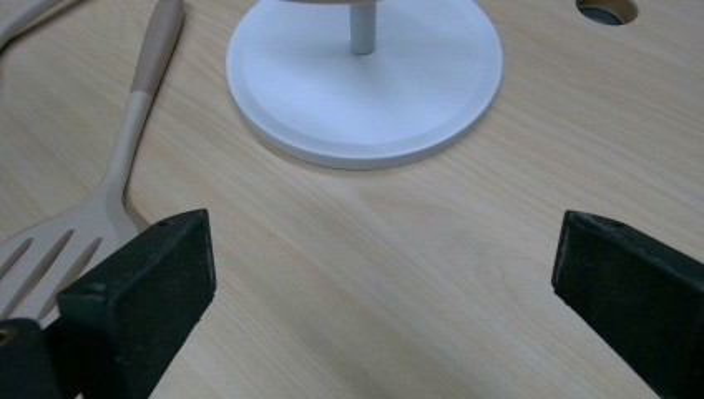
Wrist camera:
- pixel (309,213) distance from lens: 8.8 in
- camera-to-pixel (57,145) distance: 9.9 in
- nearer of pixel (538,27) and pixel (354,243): Pixel (354,243)
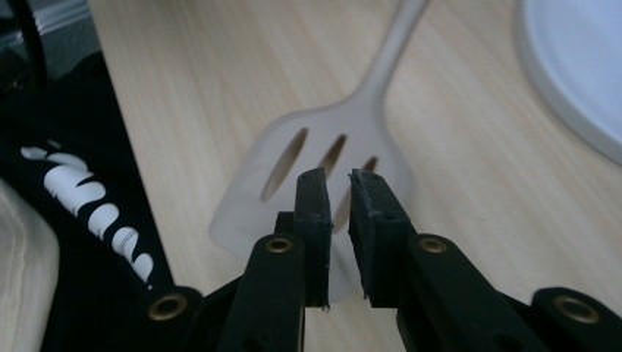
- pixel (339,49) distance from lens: 8.1 in
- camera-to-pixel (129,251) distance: 7.3 in
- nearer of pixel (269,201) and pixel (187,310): Pixel (187,310)
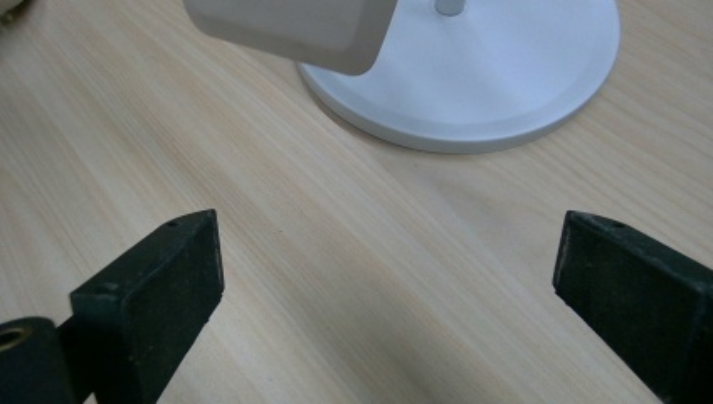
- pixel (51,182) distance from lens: 8.0 in
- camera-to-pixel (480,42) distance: 8.7 in
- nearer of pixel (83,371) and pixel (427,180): Pixel (83,371)
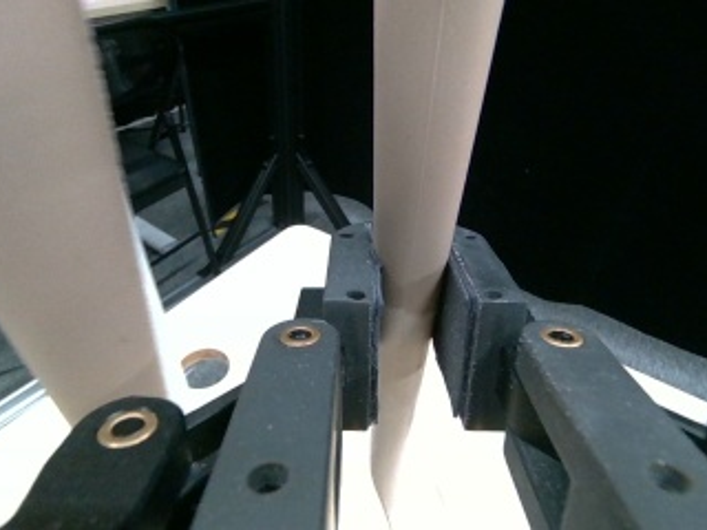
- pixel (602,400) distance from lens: 2.4 in
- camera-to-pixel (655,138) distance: 38.7 in
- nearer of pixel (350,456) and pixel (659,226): Pixel (350,456)
